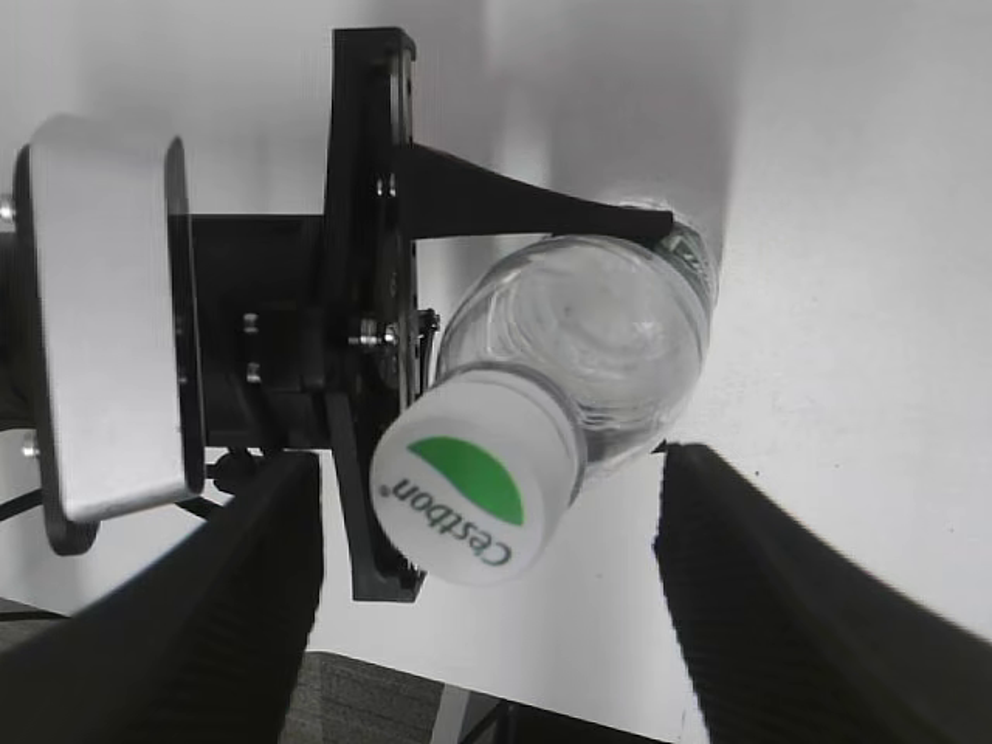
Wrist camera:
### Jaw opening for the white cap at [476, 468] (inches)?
~1.2 inches

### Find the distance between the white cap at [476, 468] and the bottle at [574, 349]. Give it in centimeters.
~5.2 centimeters

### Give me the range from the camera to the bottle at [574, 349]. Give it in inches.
~6.4 inches

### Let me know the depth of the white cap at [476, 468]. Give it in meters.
~0.117 meters

